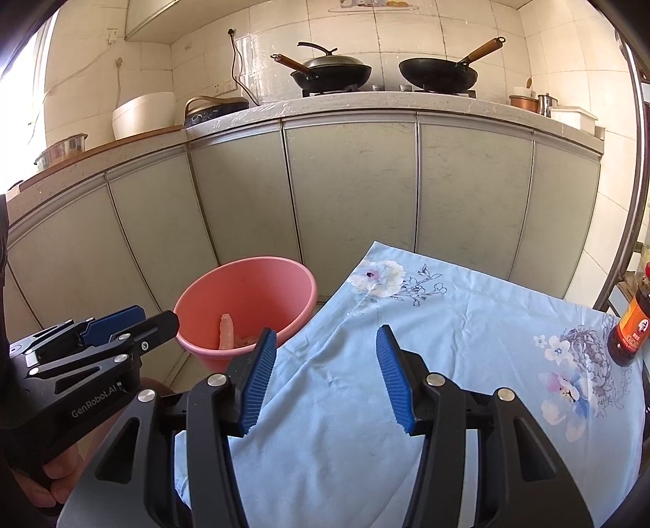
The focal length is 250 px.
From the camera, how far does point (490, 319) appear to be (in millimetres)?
267

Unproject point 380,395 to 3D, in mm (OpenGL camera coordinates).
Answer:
(52, -123, -214)

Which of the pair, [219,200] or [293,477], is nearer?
[293,477]

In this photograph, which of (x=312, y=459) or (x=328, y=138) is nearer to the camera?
(x=312, y=459)

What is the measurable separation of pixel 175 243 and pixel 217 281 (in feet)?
1.528

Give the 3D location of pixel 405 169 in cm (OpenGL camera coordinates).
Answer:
(23.2, 28.7, -66.4)

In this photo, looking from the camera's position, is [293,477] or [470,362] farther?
[470,362]

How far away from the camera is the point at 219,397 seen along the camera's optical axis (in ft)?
0.225

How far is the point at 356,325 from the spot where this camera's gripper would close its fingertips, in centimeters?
17.0

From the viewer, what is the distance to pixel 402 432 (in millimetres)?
178

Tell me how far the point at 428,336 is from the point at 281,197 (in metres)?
0.665

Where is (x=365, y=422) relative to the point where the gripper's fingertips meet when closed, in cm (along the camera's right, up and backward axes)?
(3.4, -10.2, -6.3)

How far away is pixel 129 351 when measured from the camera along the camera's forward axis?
0.094 meters

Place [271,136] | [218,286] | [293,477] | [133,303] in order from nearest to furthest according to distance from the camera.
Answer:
[293,477], [218,286], [133,303], [271,136]

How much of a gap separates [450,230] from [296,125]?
0.580 m

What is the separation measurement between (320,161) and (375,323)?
1.863 feet

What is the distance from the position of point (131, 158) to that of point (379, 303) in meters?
0.740

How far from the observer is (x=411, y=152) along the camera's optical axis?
633mm

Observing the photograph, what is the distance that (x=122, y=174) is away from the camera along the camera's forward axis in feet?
1.613

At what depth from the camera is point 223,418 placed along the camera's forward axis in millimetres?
62

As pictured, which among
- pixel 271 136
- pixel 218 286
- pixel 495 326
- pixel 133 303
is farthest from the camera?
pixel 271 136

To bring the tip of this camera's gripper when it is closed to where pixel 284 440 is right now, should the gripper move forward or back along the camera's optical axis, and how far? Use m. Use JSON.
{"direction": "forward", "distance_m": 0.051}

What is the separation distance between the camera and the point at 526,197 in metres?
0.598

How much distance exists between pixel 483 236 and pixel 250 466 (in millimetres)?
856

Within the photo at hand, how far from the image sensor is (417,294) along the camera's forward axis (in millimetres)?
325

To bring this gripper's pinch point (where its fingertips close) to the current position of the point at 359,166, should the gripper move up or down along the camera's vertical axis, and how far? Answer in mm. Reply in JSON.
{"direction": "up", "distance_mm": 334}

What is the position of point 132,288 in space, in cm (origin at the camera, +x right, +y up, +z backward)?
(-55.8, -6.1, -56.5)
